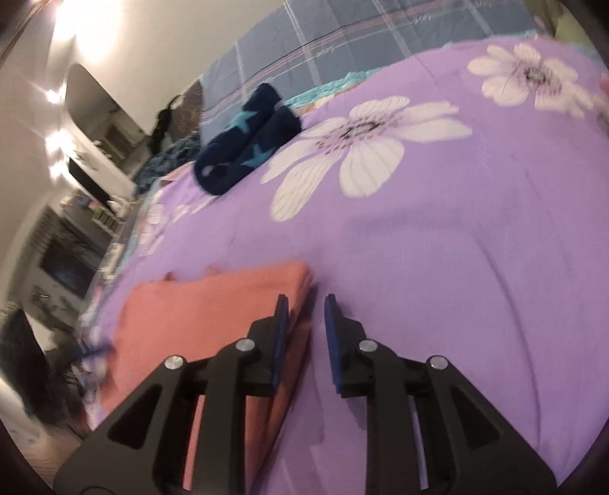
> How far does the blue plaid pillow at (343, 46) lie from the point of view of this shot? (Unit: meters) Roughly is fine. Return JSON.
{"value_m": 0.56}
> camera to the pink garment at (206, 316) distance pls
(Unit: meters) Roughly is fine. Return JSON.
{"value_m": 0.18}
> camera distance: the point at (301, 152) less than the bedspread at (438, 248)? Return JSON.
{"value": false}
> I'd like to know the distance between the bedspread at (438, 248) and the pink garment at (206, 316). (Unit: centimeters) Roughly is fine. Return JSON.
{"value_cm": 18}
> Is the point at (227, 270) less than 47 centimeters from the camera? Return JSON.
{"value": true}
